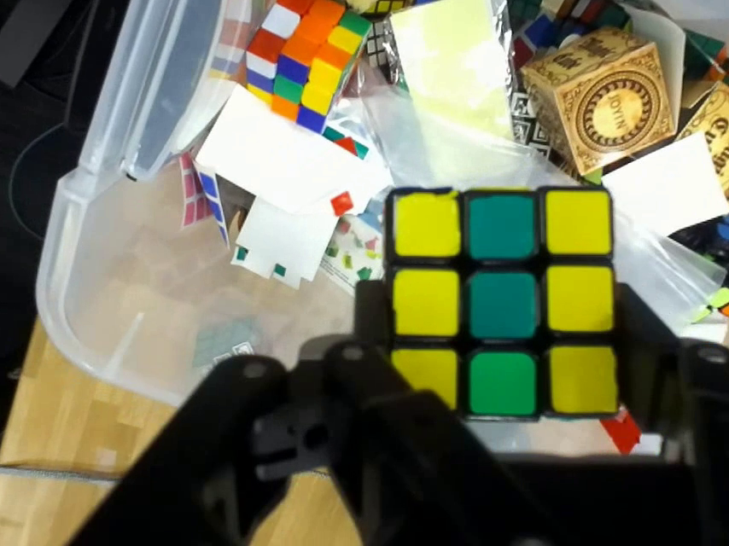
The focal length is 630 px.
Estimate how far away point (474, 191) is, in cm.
14.9
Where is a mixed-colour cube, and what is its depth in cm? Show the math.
Pixel: (498, 252)
Endpoints: (497, 189), (504, 419)
Size in the image = √((504 − 497)² + (419 − 189)²) = 230 px
Real size ≈ 5.3 cm
Distance from the camera = focal length × real size / size in the image = 630 × 5.3 / 230 = 14.5 cm
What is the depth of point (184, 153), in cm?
40.8
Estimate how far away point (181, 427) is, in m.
0.099
